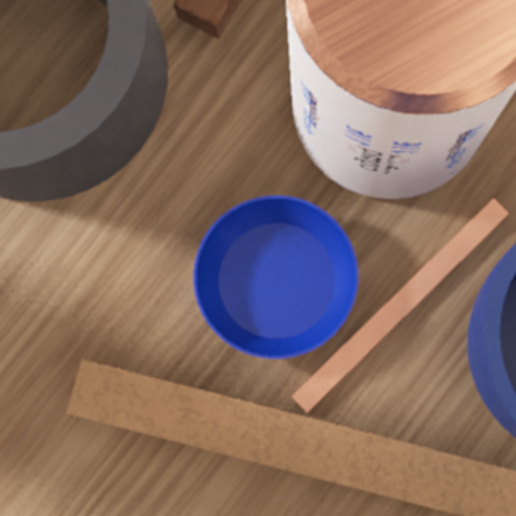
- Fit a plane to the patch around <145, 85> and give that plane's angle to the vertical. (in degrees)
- approx. 0 deg
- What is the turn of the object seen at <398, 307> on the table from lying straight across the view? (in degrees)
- approx. 44 deg
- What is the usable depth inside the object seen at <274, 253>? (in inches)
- approx. 0.4 in
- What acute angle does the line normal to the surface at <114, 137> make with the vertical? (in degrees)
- approx. 90 deg
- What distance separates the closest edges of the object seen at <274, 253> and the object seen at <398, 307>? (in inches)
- approx. 0.4 in
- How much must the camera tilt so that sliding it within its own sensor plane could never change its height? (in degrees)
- approx. 10 deg
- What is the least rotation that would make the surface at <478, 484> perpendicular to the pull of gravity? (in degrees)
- approx. 0 deg
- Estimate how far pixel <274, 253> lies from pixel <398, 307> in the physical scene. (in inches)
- approx. 2.0 in
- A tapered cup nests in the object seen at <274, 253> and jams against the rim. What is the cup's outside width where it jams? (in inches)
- approx. 2.3 in
